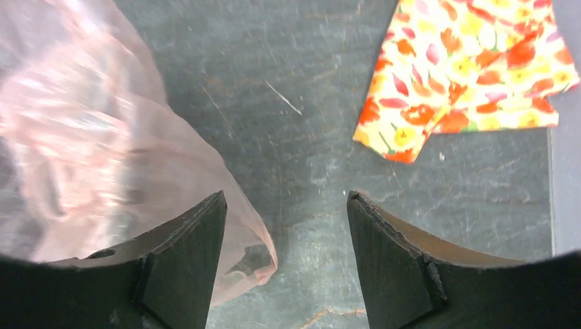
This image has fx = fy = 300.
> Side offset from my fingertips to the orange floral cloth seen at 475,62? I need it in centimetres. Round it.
25 centimetres to the right
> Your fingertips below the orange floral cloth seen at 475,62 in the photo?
yes
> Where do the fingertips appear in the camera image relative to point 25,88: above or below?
below
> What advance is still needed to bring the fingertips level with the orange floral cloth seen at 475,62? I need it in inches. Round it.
11 inches
